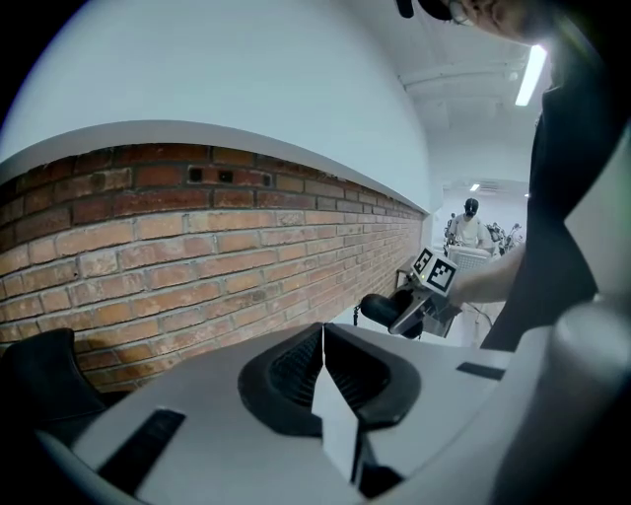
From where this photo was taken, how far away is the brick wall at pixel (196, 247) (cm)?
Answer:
30.7 centimetres
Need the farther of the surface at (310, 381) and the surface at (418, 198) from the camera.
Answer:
the surface at (418, 198)
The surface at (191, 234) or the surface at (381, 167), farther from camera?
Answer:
the surface at (381, 167)
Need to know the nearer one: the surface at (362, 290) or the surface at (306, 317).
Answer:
the surface at (306, 317)
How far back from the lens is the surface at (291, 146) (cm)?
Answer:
30.4 centimetres
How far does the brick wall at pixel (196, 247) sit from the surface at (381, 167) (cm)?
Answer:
77.6 centimetres
